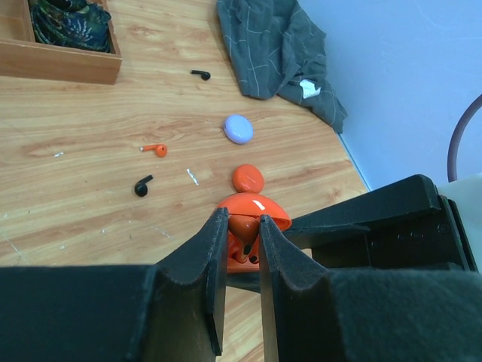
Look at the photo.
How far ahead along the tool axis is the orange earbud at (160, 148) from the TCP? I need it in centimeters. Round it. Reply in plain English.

The forward offset of the orange earbud at (160, 148) from the gripper's fingertips along the approach axis is 19 cm.

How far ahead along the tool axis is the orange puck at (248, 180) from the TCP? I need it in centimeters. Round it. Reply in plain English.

The forward offset of the orange puck at (248, 180) from the gripper's fingertips along the approach axis is 19 cm.

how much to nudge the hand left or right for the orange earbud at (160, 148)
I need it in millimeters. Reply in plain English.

Centering the tool tip on the orange earbud at (160, 148) calls for a sideways translation of 114 mm left.

